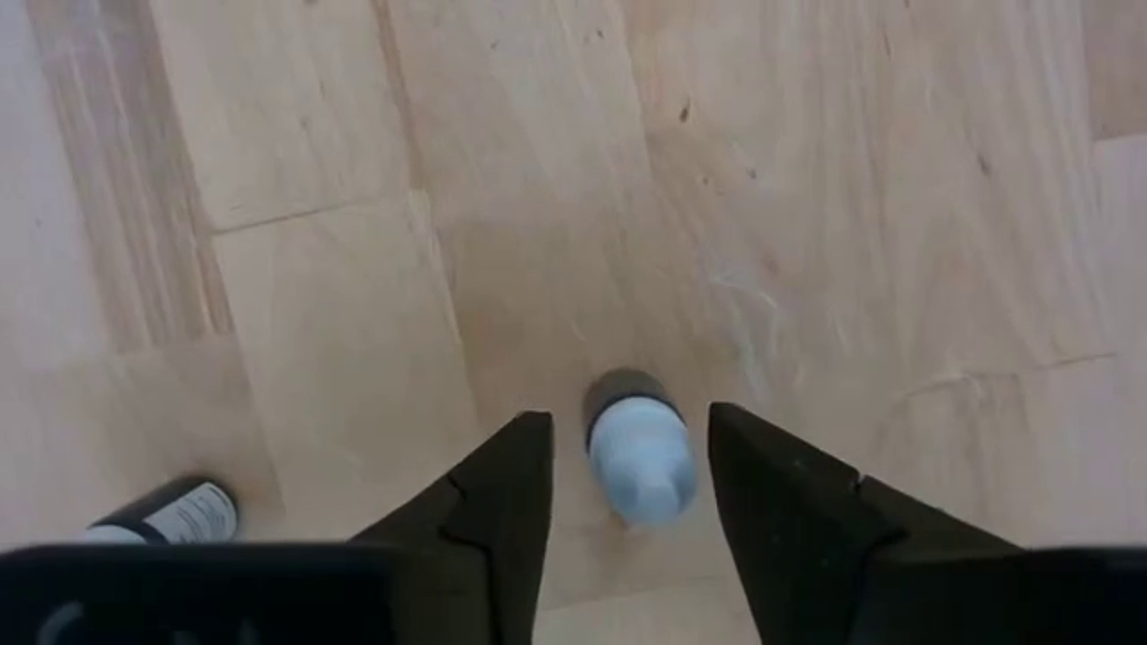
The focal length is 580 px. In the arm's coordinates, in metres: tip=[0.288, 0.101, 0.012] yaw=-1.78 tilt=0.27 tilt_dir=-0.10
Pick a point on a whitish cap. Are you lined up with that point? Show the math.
Whitish cap: at (640, 455)
Going straight down, the gripper lands at: (631, 424)
Error right in the picture ≈ 0.000 m
Error up in the picture ≈ 0.000 m
Picture right, in the arm's axes = (cos(yaw), sin(yaw)) = (cos(-1.78), sin(-1.78)) = (-0.208, -0.978)
Picture up, in the arm's axes = (-sin(yaw), cos(yaw)) = (0.978, -0.208)
Move = error right × picture right + error up × picture up = 0.000 × (-0.208, -0.978) + 0.000 × (0.978, -0.208) = (0.000, 0.000) m
Target = tip + move = (0.288, 0.101) + (0.000, 0.000) = (0.288, 0.101) m
Length of the move = √(0.000² + 0.000²) = 0.000 m
Lined up (within 0.02 m)? 0.000 < 0.02, so yes
